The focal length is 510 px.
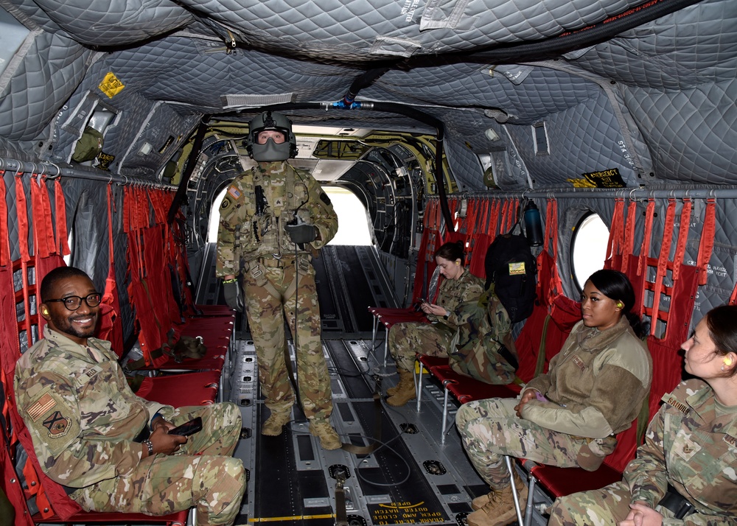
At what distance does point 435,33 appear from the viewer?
7.59 feet

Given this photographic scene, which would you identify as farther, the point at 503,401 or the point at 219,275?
the point at 219,275

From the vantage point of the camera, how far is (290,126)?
13.5 feet

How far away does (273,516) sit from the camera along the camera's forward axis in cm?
342

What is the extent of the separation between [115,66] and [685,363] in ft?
11.5

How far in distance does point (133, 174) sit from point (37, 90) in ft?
9.18

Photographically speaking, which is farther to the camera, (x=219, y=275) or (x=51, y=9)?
(x=219, y=275)

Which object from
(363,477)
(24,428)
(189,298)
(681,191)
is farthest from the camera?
(189,298)

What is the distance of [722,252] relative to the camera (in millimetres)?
2895

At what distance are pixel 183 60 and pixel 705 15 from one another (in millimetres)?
2883

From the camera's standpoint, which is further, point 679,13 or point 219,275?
point 219,275

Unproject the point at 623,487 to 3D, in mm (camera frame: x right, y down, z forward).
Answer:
(1290, 1134, 2557)

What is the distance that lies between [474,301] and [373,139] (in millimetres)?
4008

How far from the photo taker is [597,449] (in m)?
2.96

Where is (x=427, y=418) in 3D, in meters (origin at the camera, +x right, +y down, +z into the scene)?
(0.60, 1.56, 5.08)

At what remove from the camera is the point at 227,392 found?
5.55 metres

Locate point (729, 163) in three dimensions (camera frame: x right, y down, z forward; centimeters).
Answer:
(189, -52, 265)

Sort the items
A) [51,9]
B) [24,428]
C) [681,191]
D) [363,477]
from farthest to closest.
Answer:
1. [363,477]
2. [681,191]
3. [24,428]
4. [51,9]

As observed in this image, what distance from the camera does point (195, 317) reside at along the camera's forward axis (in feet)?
22.1

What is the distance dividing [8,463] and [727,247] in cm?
382

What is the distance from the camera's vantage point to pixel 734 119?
2498 millimetres

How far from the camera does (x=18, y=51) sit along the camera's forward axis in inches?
86.8

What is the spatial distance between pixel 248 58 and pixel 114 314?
2.24 meters
